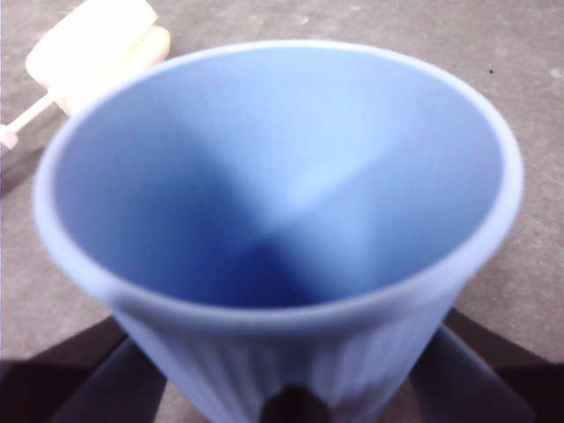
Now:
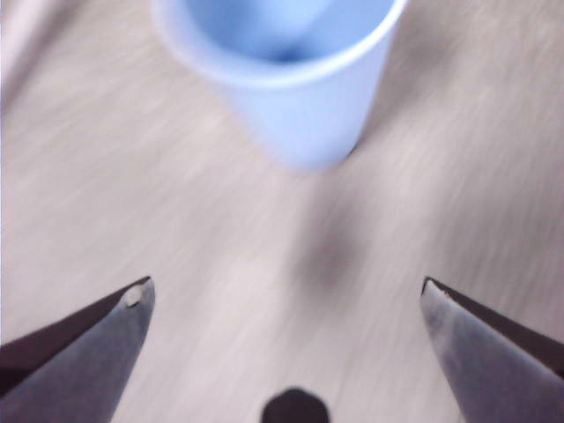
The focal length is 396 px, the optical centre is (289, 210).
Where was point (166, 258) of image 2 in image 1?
out of view
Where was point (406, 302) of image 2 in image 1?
out of view
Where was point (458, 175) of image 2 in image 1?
out of view
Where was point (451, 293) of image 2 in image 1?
on the gripper
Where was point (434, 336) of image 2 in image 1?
out of view
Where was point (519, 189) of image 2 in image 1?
out of view
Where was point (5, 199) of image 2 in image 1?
out of view
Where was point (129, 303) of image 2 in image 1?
out of view
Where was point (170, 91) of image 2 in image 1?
[75, 303]
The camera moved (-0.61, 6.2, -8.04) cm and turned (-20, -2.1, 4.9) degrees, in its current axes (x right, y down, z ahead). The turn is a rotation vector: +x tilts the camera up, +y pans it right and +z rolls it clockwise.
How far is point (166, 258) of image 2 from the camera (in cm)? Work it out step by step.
In image 1: out of view, so can't triangulate
Estimated depth ≈ 22.7 cm
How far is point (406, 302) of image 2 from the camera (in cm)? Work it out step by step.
In image 1: out of view, so can't triangulate
Estimated depth ≈ 20.3 cm
